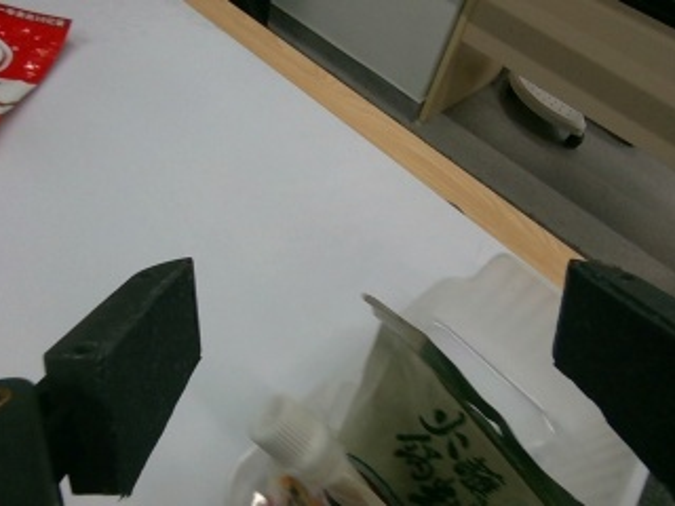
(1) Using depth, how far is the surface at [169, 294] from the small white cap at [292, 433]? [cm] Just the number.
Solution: 7.1
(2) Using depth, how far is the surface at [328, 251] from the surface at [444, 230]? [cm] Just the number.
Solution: 12.3
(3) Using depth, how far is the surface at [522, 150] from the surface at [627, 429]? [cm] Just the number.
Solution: 175.1
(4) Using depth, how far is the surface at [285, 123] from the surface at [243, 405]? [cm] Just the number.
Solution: 31.0
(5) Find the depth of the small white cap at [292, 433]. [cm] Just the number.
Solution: 13.4
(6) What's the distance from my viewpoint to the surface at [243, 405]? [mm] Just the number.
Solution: 298
